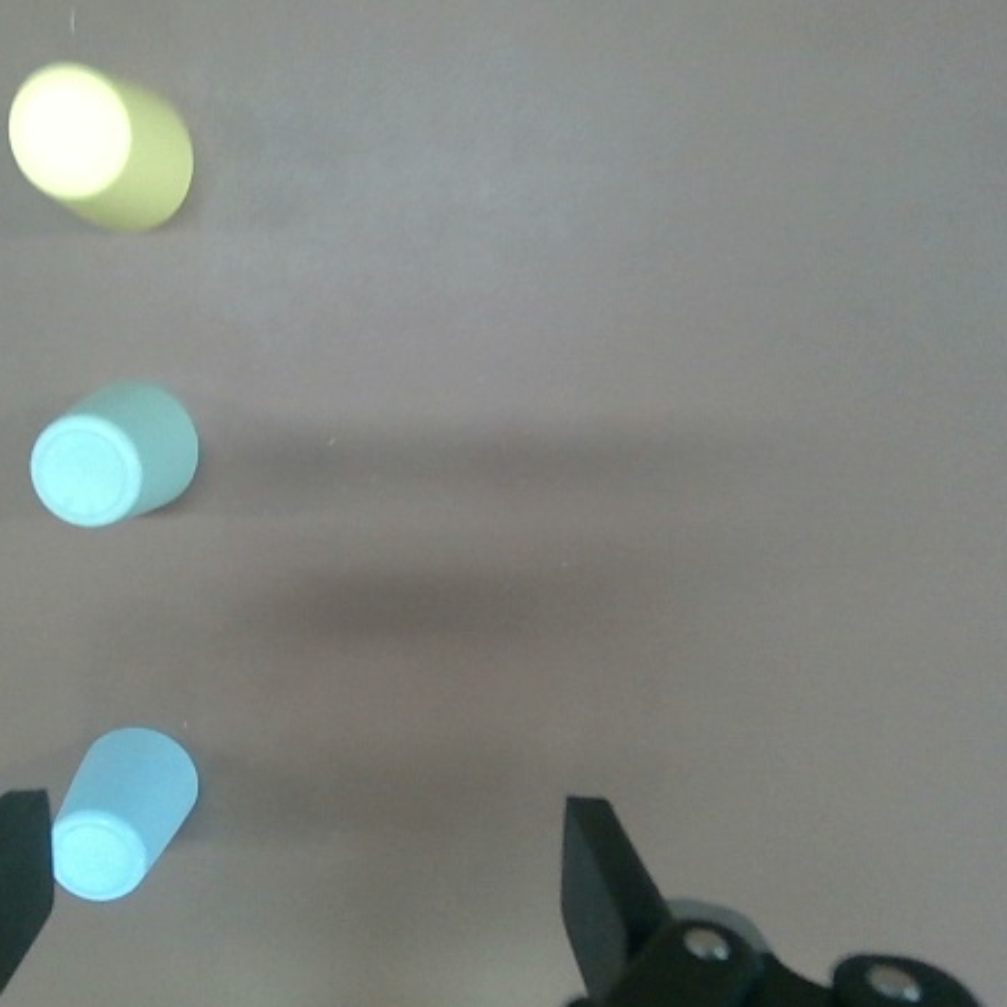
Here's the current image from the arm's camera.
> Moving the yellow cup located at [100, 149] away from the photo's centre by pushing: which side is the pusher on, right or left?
right
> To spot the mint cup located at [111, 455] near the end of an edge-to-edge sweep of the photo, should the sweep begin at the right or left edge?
right
